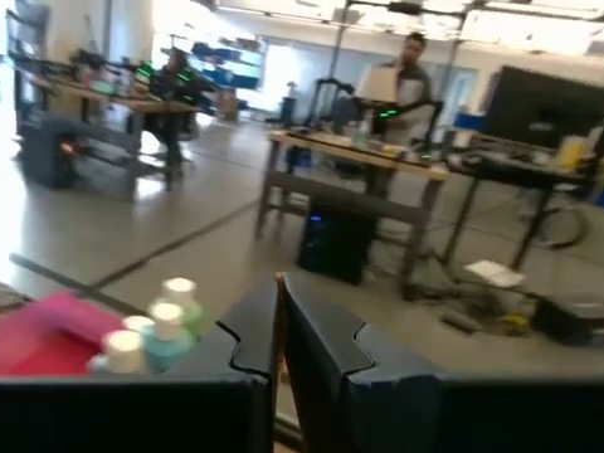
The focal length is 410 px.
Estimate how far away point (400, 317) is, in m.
2.492
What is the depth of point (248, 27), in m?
4.811
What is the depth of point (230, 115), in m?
5.254
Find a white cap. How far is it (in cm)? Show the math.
Location: (122, 340)
Edges: (105, 353), (141, 349)
Size in pixels = sqrt((141 - 105)^2 + (353 - 349)^2) = 36 px
True size ≈ 2.7 cm
Distance = focal length * true size / size in pixels = 410 * 2.7 / 36 = 30.8 cm
